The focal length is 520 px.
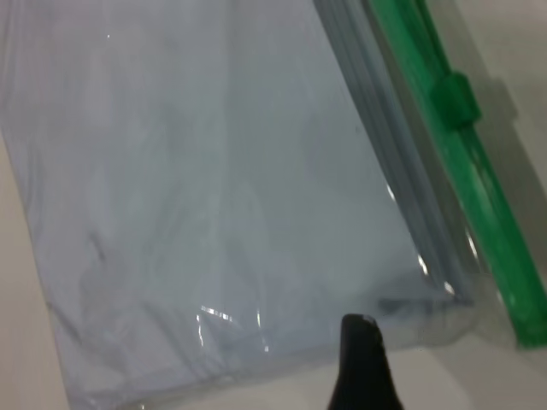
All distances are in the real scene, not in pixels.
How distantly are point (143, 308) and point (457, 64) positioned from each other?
6.47 inches

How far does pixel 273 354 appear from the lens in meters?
0.19

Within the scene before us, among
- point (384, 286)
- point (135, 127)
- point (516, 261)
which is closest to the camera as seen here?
point (516, 261)

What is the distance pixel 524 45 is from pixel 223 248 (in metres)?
0.12

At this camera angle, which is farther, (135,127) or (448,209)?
(135,127)

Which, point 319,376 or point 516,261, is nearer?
point 516,261

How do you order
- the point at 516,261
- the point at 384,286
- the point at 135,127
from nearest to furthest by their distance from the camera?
the point at 516,261, the point at 384,286, the point at 135,127

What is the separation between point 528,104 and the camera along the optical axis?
12.6 cm

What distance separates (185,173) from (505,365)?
13.0 cm

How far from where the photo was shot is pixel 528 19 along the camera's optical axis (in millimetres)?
124

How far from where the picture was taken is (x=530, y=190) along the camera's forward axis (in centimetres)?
12.9

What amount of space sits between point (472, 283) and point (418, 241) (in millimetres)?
18

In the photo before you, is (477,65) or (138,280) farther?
(138,280)

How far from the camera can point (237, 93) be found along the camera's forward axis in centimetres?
18.6

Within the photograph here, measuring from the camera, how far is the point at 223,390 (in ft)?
0.66

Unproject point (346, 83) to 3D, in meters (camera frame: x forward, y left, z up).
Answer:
(0.160, -0.024, 0.039)

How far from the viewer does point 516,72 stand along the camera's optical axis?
0.13 metres

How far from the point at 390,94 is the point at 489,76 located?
2.8 centimetres

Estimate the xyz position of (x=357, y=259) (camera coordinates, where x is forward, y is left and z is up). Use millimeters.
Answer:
(163, -28, -16)

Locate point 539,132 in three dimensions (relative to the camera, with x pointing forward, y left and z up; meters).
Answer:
(0.126, -0.065, 0.018)

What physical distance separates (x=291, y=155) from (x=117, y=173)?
9.7cm

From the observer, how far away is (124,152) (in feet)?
0.76

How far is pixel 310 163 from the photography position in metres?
0.17
